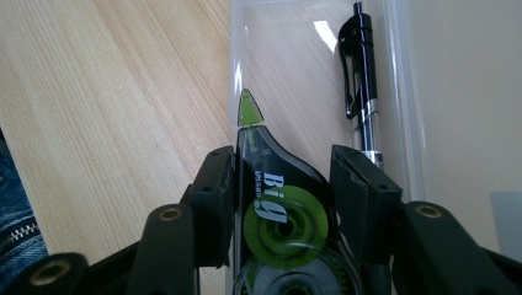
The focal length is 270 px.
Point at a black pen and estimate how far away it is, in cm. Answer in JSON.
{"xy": [356, 38], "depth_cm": 12.7}
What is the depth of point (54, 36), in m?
0.162
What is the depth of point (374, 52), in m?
0.136
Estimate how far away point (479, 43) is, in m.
0.130
